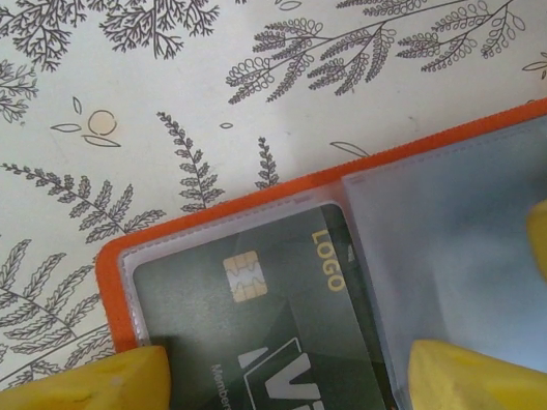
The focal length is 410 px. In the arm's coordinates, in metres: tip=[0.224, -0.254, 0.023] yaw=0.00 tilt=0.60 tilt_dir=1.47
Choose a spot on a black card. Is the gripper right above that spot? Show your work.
Black card: pixel (258, 313)
Where the gripper would land: (288, 361)
Offset right in the picture ≈ -0.007 m
Offset up in the picture ≈ 0.011 m
Picture right, in the arm's axes = (cos(yaw), sin(yaw)) = (cos(0.00), sin(0.00)) = (1.000, 0.000)
Picture up, in the arm's axes = (-sin(yaw), cos(yaw)) = (0.000, 1.000)
Move = offset right × picture right + offset up × picture up = -0.007 × (1.000, 0.000) + 0.011 × (0.000, 1.000) = (-0.007, 0.011) m
New position = tip + move = (0.224, -0.254) + (-0.007, 0.011) = (0.217, -0.243) m
Distance to move = √((-0.007)² + 0.011²) = 0.013 m
Lined up (within 0.02 m)? 0.013 < 0.02, so yes
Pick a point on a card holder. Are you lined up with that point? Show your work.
Card holder: pixel (435, 207)
Where the gripper would land: (288, 361)
Offset right in the picture ≈ 0.036 m
Offset up in the picture ≈ 0.036 m
Picture right, in the arm's axes = (cos(yaw), sin(yaw)) = (cos(0.00), sin(0.00)) = (1.000, 0.000)
Picture up, in the arm's axes = (-sin(yaw), cos(yaw)) = (0.000, 1.000)
Move = offset right × picture right + offset up × picture up = 0.036 × (1.000, 0.000) + 0.036 × (0.000, 1.000) = (0.036, 0.036) m
New position = tip + move = (0.224, -0.254) + (0.036, 0.036) = (0.260, -0.218) m
Distance to move = √(0.036² + 0.036²) = 0.051 m
Lined up (within 0.02 m)? 0.051 ≥ 0.02, so no
